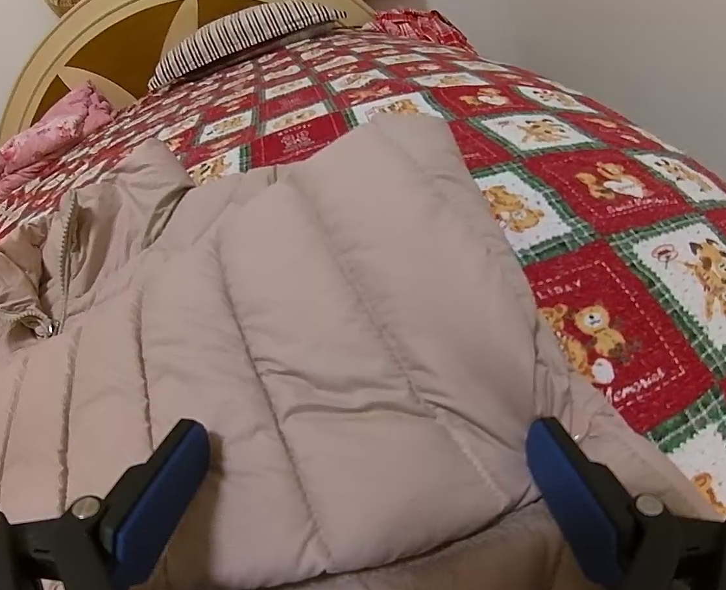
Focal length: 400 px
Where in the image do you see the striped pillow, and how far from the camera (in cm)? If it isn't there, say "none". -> (246, 30), 95 cm
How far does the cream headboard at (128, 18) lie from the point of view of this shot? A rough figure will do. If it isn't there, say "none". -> Maybe 100 cm.
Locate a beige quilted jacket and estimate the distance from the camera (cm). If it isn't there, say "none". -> (311, 323), 13 cm
